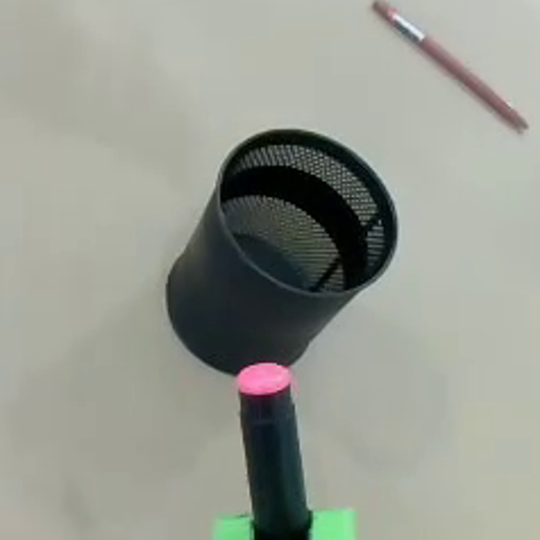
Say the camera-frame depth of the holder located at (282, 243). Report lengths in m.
0.418 meters
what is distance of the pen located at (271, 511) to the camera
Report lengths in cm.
13.9 centimeters
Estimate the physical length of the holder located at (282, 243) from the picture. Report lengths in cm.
12.3 centimeters
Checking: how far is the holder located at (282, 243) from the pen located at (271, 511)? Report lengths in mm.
290 millimeters
